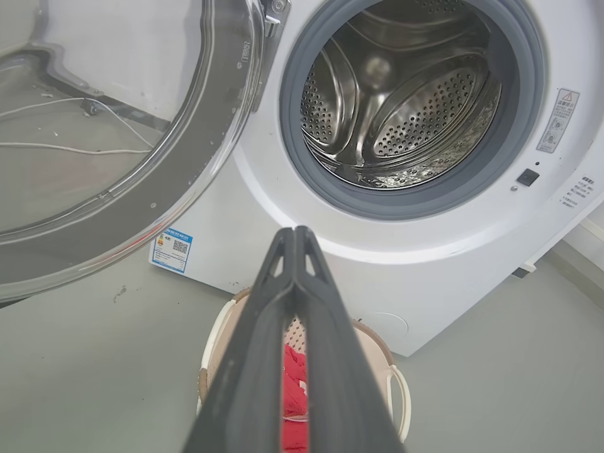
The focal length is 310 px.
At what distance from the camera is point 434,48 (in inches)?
26.70

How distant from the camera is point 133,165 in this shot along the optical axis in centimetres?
28.4

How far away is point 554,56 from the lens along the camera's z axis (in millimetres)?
349

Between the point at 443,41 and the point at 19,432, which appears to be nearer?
the point at 19,432

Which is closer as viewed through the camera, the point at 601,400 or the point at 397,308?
the point at 397,308

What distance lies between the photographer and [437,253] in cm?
52.5

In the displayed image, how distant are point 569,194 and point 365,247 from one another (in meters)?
0.30

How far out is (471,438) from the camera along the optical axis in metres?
0.65

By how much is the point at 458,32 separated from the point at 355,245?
51.7 centimetres

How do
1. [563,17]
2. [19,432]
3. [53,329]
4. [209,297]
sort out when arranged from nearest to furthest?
[563,17] < [19,432] < [53,329] < [209,297]

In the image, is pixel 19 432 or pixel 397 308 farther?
pixel 397 308

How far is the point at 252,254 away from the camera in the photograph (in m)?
0.57

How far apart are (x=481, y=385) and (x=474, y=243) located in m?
0.48

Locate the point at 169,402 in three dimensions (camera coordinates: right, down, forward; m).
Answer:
(-0.209, 0.277, 0.488)

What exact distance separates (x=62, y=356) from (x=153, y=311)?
5.94 inches

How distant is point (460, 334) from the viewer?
87.7cm

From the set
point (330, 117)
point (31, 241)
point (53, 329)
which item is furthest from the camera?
point (330, 117)

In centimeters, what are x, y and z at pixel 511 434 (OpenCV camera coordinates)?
(47.1, 46.9, 69.0)

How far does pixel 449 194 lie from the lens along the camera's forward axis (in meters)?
0.48

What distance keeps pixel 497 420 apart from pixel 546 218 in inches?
20.78

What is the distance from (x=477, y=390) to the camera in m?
0.75

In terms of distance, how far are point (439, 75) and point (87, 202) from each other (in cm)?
75.3

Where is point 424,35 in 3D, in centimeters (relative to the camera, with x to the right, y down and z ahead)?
(26.6, -41.7, 65.7)
